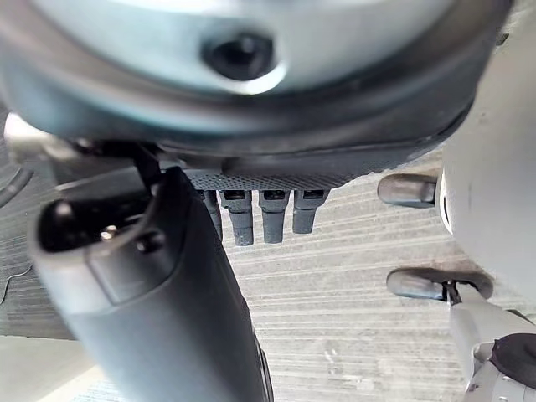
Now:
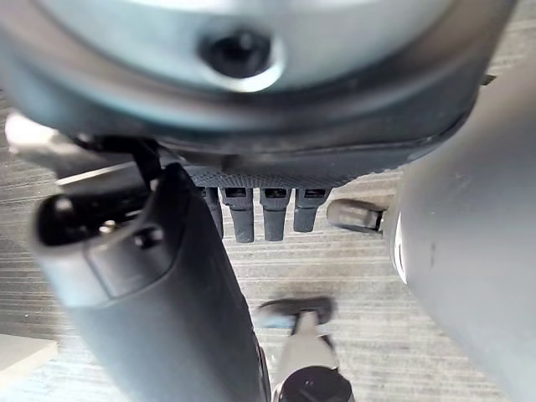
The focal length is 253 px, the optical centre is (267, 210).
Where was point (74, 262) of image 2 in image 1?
moved
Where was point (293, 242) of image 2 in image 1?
[344, 227]
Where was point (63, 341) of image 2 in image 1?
hidden
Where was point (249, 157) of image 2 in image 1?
on the gripper
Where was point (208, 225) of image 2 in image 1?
on the gripper
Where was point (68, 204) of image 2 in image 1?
on the gripper
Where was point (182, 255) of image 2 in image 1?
on the gripper
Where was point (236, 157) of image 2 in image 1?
on the gripper
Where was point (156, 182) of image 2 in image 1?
on the gripper
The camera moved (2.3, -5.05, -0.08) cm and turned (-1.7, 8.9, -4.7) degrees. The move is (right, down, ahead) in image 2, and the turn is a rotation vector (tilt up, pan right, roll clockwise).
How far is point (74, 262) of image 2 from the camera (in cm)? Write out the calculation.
In image 1: it moved, so can't triangulate
Depth ~ 5.1 cm
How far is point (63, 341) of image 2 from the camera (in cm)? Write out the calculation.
In image 1: hidden, so can't triangulate
Depth ~ 90.5 cm
